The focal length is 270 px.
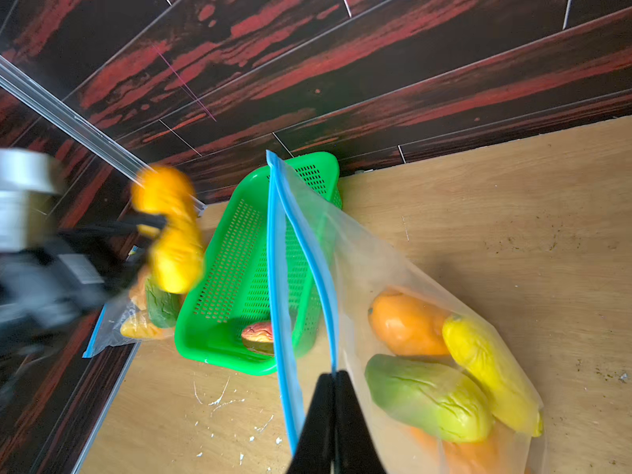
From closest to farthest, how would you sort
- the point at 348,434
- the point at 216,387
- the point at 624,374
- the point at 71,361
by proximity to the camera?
the point at 348,434 < the point at 624,374 < the point at 216,387 < the point at 71,361

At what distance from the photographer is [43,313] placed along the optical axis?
0.738 feet

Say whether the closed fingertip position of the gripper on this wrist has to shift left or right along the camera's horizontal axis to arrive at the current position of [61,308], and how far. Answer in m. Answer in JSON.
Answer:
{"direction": "left", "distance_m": 0.213}

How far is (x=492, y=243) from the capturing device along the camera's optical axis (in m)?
0.37

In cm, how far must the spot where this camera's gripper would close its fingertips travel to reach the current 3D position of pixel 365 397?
4.4

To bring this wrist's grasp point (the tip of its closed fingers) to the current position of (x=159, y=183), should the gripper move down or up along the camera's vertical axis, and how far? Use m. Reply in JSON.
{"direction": "up", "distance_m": 0.099}

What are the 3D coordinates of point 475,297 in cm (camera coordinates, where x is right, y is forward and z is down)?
(21.4, 34.6, 7.6)

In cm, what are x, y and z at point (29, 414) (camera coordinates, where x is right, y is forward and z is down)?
(-59.4, 58.1, 34.3)

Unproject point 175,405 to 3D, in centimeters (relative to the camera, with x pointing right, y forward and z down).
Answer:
(-26.5, 51.6, 29.8)

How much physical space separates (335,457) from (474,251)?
382 millimetres

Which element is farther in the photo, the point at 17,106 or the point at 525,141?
the point at 17,106

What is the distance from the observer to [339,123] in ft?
1.58

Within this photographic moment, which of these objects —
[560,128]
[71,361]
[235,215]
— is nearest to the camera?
[560,128]

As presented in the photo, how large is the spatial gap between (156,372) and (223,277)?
0.26m

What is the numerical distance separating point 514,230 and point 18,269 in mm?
529

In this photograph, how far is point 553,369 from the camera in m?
0.28

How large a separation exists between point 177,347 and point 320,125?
439 millimetres

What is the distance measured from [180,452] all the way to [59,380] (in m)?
0.38

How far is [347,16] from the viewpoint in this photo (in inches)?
13.31

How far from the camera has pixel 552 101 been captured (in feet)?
1.20

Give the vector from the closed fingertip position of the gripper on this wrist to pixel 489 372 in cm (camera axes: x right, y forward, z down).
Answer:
(13.4, 11.0, 5.0)

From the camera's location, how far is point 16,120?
0.59m

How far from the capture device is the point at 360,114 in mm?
456

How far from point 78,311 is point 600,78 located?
633mm

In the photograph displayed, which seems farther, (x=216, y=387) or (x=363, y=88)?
(x=216, y=387)

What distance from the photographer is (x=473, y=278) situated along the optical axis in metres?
0.36

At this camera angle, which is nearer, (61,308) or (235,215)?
(61,308)
